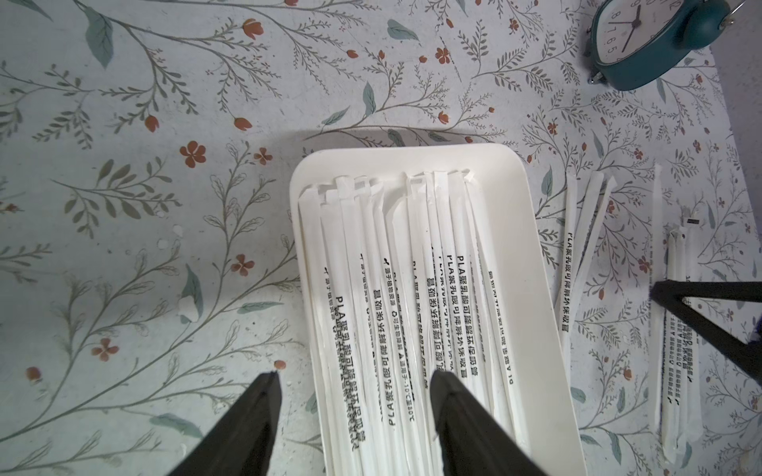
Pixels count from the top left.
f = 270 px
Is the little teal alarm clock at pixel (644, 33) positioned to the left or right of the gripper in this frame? Right.
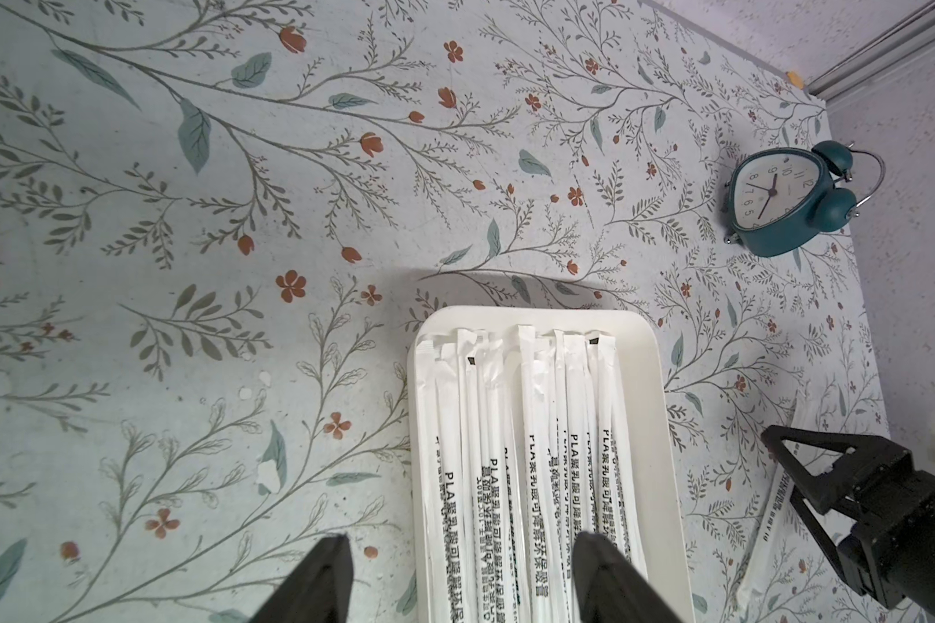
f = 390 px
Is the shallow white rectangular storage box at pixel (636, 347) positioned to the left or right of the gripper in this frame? Right.
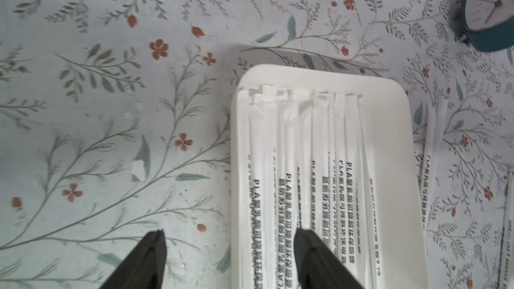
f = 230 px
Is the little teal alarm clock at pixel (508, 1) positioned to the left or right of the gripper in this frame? Right.
